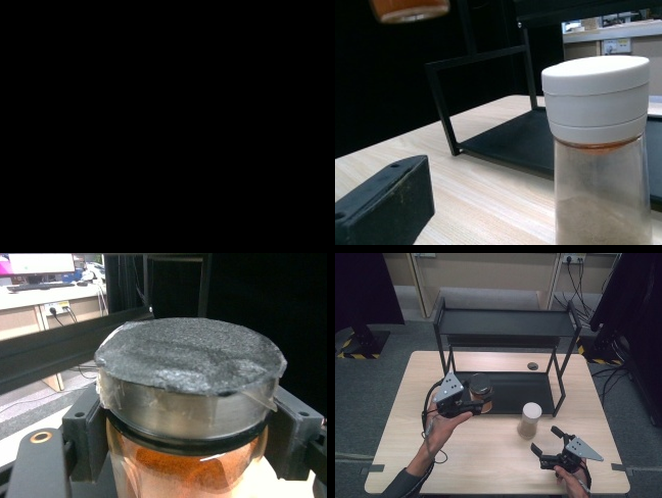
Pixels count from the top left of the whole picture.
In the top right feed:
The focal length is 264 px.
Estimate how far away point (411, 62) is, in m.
1.314
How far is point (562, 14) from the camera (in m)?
0.398
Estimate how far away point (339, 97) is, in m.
1.102
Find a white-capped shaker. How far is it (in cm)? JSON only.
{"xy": [599, 164], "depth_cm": 14.4}
